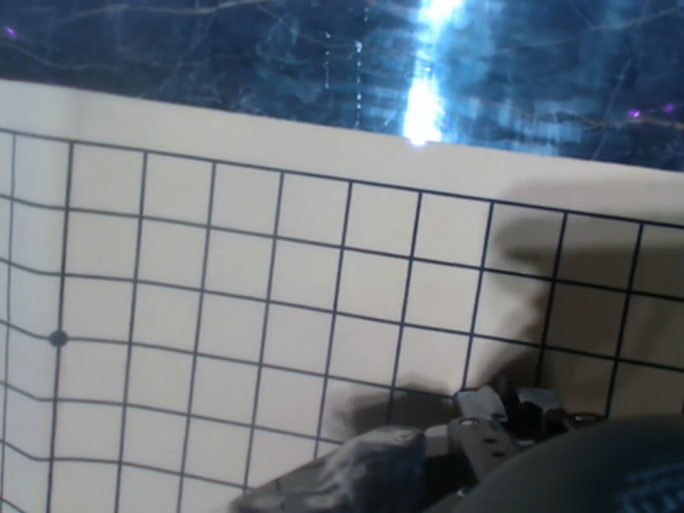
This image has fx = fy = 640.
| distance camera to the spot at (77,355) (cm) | 24 |
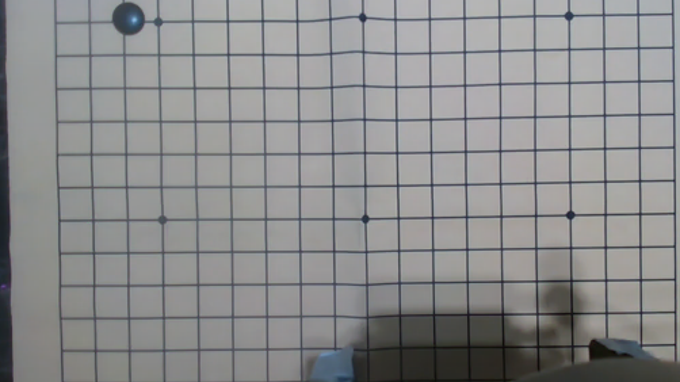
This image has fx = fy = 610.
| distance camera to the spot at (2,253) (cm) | 43 |
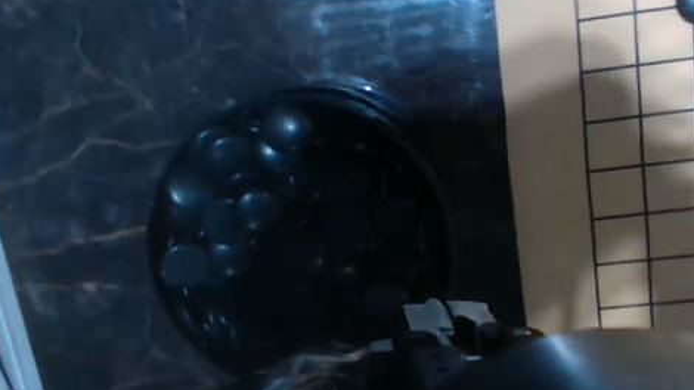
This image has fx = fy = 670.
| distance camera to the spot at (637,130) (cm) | 30 |
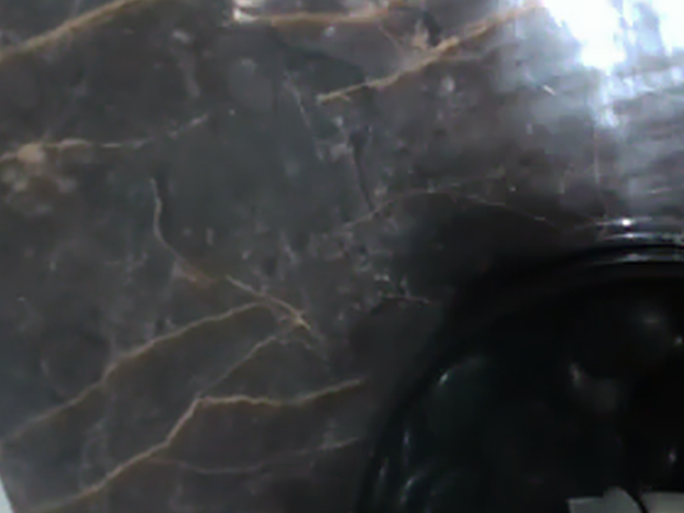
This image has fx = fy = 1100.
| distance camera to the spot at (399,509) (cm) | 23 |
